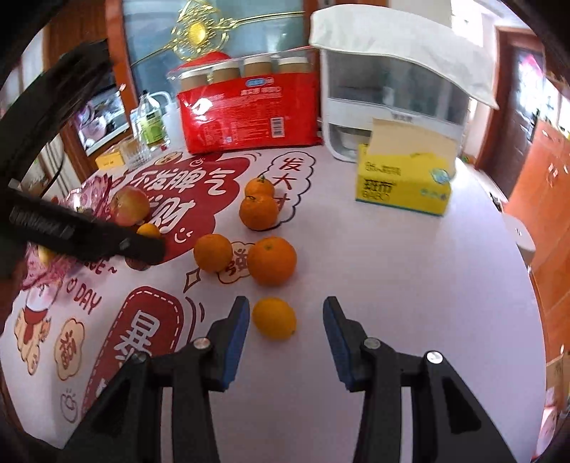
- How far does pixel (461, 339) lie from the point of view of this shot? Reply in plain English.
- Pixel (461, 339) sits 0.142 metres from the camera.
- Looking at this photo, what's the depth of the yellow tissue box? Reply in plain English.
- The yellow tissue box is at a depth of 0.232 metres.
- Where in the image can you see an apple?
- (130, 206)
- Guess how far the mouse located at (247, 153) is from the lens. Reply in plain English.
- I can't find the mouse in this picture.
